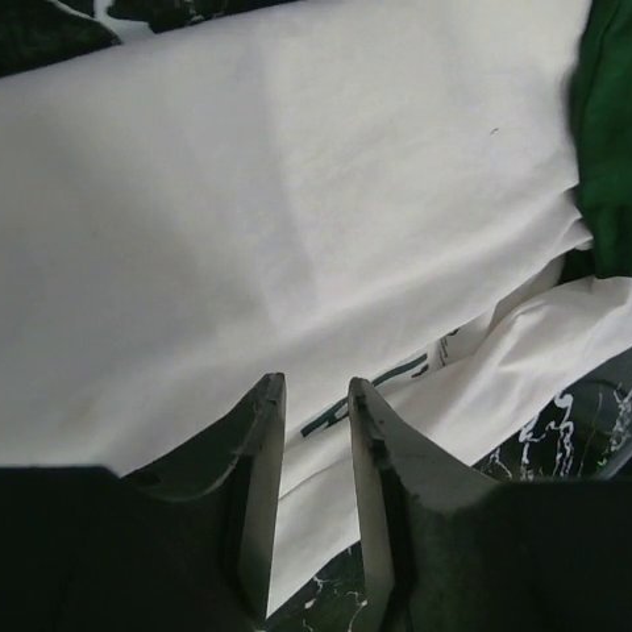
how far the white cloth at [299, 190] from gripper fingers
I need it in cm. Tell me briefly.
I estimate 6.2 centimeters.

